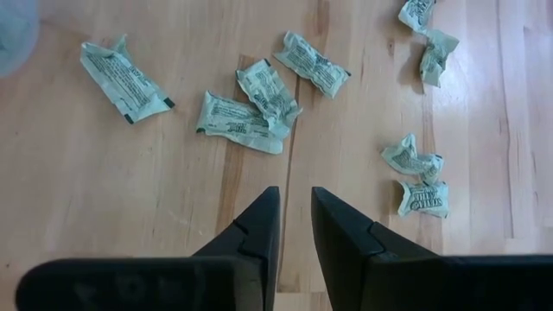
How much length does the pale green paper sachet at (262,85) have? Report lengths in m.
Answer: 0.049 m
